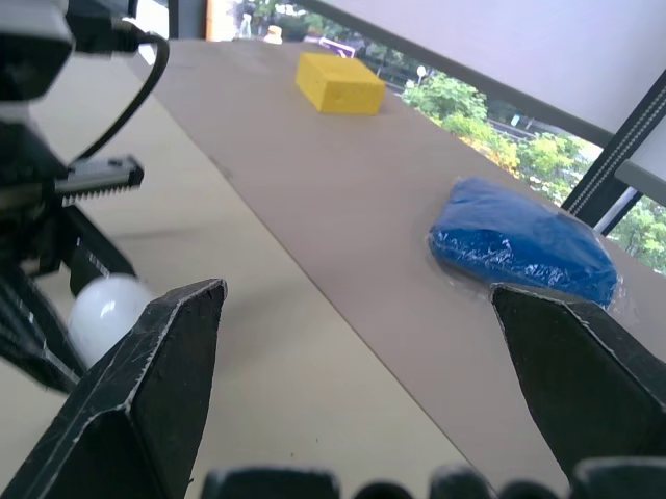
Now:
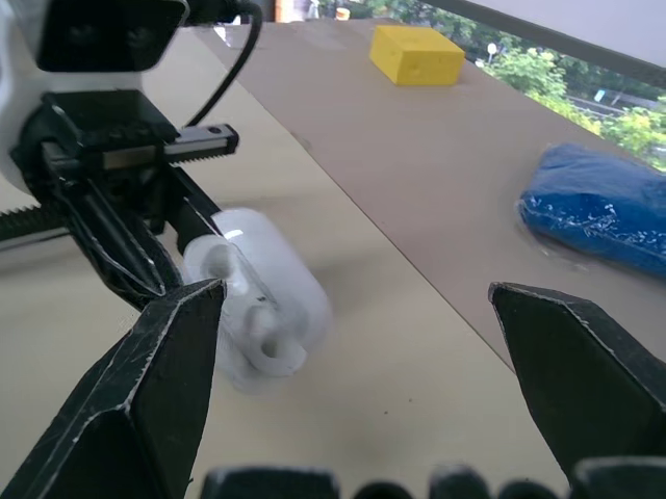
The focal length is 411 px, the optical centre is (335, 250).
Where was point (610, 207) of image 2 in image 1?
[506, 242]
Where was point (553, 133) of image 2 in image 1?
[464, 165]
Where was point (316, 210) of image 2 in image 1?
[232, 243]
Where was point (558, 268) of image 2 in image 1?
[462, 298]
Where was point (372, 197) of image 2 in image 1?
[289, 228]
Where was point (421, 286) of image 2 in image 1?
[334, 320]
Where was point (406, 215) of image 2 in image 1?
[322, 248]
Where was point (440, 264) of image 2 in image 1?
[353, 297]
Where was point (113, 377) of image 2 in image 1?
on the gripper
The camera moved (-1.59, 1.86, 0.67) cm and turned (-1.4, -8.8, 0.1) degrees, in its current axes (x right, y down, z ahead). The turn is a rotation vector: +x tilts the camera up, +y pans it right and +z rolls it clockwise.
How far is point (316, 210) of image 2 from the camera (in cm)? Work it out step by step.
Match in image 1: (232, 243)
Lens distortion: small
With the camera's turn undone = (232, 243) rotated by (1.4, 8.8, -0.1) degrees = (297, 233)
Parallax in y = 233 - 210 = 23 px
Pixels from centre = 233 - 250 = -17 px
Depth = (focal length * move down - pixels from centre * move ahead) / parallax = (411 * 1.86 - (-17) * 0.67) / 23 = (764.46 - (-11.39)) / 23 = 775.85 / 23 = 33.7 cm
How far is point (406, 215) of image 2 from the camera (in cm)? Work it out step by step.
Match in image 1: (322, 248)
Lens distortion: small
With the camera's turn undone = (322, 248) rotated by (1.4, 8.8, -0.1) degrees = (385, 238)
Parallax in y = 238 - 215 = 23 px
Pixels from centre = 238 - 250 = -12 px
Depth = (focal length * move down - pixels from centre * move ahead) / parallax = (411 * 1.86 - (-12) * 0.67) / 23 = (764.46 - (-8.04)) / 23 = 772.5 / 23 = 33.6 cm
